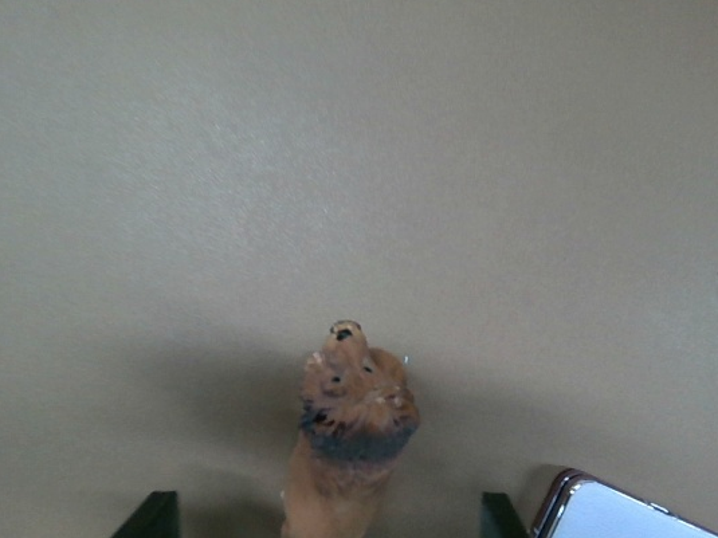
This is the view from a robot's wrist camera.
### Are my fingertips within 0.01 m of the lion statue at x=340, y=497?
no

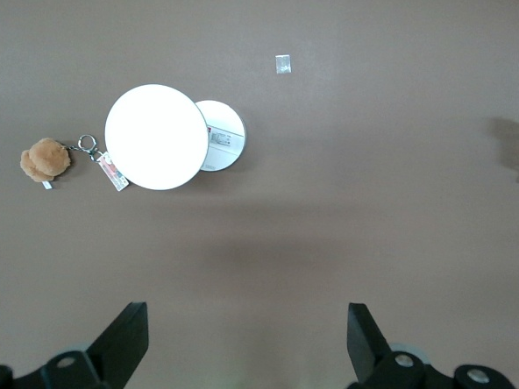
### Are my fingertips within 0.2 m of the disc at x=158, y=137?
no

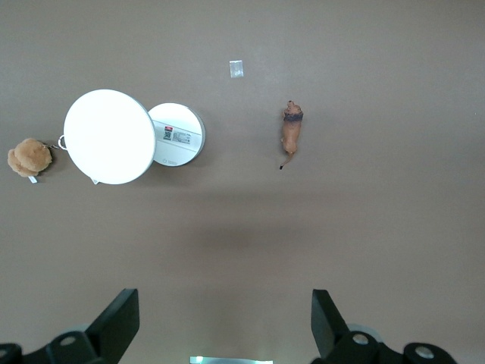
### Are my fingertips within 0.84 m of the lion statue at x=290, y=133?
yes

